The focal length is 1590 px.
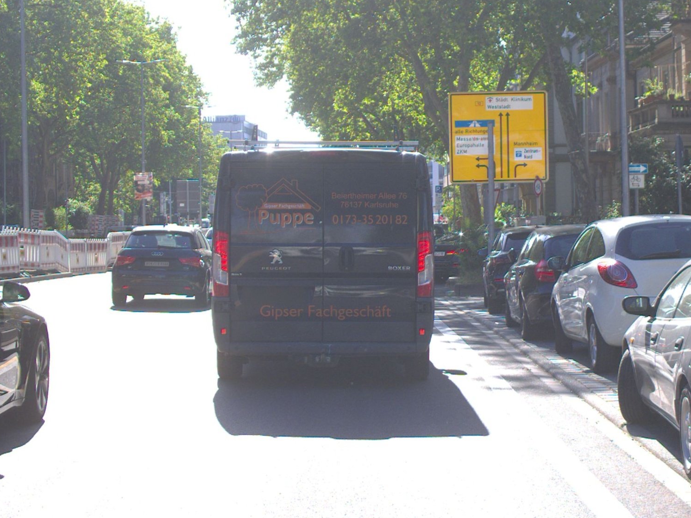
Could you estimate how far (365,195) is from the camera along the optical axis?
45.7 feet

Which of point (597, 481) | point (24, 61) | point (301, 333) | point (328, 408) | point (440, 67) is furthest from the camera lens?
point (24, 61)

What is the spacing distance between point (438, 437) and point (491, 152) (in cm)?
4347

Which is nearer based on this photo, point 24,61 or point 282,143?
point 282,143

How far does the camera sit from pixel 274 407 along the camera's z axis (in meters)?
13.1

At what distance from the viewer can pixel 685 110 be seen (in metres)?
54.9

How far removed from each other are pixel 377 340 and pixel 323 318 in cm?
51

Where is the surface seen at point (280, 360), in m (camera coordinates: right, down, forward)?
(-0.57, 0.88, 13.92)

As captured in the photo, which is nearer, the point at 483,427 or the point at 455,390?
the point at 483,427

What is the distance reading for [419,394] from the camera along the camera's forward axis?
555 inches

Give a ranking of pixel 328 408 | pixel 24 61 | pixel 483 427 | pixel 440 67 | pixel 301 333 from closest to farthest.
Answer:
pixel 483 427 → pixel 328 408 → pixel 301 333 → pixel 440 67 → pixel 24 61

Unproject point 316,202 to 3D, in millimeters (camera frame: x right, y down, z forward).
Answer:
(-252, -495, 13916)

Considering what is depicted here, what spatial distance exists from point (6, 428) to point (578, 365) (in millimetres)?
7192

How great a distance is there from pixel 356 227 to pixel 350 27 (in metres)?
44.7

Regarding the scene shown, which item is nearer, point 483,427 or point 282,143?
point 483,427

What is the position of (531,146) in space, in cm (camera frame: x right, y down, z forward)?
(635, -380, 5401)

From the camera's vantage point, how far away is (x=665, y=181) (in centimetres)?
4960

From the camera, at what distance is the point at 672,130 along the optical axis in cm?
5485

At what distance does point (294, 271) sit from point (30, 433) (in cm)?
335

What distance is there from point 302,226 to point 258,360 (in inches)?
48.1

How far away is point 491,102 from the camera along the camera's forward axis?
54.2 metres

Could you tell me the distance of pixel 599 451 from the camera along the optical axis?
10.7 meters

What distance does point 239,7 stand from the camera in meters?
58.2
